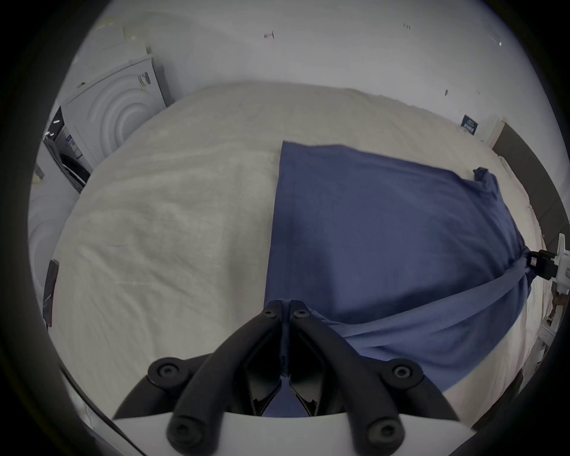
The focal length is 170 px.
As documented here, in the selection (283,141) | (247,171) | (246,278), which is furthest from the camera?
(283,141)

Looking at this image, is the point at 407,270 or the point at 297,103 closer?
the point at 407,270

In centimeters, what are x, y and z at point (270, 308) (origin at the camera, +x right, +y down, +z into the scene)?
(-0.9, 4.9, 9.7)

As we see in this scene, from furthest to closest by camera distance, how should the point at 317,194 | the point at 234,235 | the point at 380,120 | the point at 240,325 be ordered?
the point at 380,120 → the point at 317,194 → the point at 234,235 → the point at 240,325

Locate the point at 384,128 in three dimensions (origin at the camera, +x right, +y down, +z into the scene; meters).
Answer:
(0.233, -0.236, 0.306)

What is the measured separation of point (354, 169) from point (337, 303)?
6.88 inches

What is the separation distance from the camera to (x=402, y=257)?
0.153m

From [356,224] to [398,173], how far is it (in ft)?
0.433

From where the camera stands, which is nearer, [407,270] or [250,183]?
[407,270]

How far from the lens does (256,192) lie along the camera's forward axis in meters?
0.196

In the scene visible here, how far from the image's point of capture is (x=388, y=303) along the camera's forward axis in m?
0.132

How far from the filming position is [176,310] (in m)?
0.127

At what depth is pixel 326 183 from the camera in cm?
19.8

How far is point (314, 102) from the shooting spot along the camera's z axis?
1.232ft

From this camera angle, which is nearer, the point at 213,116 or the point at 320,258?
the point at 320,258

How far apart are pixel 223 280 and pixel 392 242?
0.178 metres

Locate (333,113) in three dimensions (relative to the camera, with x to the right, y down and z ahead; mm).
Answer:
(114, -273, 330)

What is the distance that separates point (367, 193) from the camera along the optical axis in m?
0.192

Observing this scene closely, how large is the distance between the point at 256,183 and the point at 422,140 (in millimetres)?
437

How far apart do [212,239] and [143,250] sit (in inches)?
3.85

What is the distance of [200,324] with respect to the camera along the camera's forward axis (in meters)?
0.123

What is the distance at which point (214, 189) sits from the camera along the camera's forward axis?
0.659 feet
